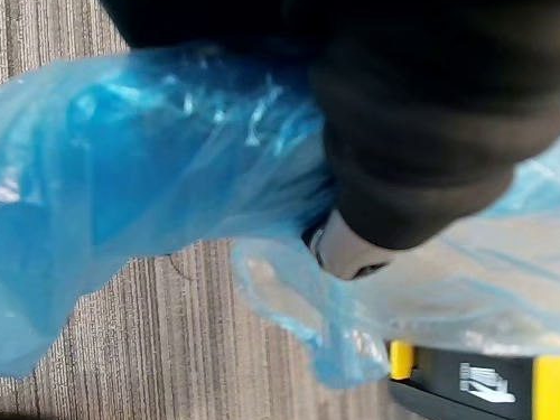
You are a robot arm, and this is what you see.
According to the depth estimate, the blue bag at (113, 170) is 3.1 inches from the camera.
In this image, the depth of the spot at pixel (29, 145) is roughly 2.9 inches.
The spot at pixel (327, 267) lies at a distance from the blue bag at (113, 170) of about 2.5 inches.
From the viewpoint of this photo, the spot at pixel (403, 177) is 2.4 inches away.
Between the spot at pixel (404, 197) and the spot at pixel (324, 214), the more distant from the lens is the spot at pixel (324, 214).
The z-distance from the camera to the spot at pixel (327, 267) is 4.1 inches.
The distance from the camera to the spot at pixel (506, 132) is 2.0 inches.
